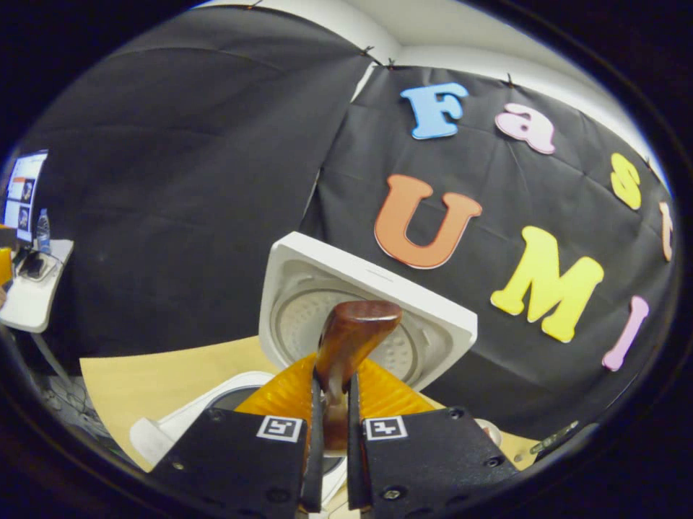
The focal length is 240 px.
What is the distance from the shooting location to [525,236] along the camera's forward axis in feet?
1.813

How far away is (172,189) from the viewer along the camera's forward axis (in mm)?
671

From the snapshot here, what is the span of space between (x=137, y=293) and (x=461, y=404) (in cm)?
132.4

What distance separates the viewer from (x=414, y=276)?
2.330 ft

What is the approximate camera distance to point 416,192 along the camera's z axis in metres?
0.714

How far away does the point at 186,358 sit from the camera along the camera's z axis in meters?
0.381

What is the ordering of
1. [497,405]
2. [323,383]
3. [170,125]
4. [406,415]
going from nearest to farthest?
[406,415] → [323,383] → [497,405] → [170,125]

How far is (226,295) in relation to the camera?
82.6 cm

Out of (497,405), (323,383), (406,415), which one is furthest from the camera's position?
(497,405)

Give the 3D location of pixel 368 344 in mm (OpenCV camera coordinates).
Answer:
(10, 41, 92)

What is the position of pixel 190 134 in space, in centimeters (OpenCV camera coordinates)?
(-60.0, -57.4, 62.3)

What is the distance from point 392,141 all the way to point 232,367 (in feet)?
3.040

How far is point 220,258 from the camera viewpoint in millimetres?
789

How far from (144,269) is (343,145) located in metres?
0.962

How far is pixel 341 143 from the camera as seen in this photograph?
751 millimetres

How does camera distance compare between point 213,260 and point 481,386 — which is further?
point 213,260

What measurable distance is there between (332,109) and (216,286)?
0.915 m

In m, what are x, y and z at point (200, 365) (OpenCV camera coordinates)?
(-0.315, 0.263, 0.377)

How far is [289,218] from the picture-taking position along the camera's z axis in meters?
0.786

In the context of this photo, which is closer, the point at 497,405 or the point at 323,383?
the point at 323,383

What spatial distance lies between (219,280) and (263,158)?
55.8 centimetres

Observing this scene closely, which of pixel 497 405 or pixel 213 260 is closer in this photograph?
pixel 497 405

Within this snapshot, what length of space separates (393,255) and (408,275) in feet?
0.297
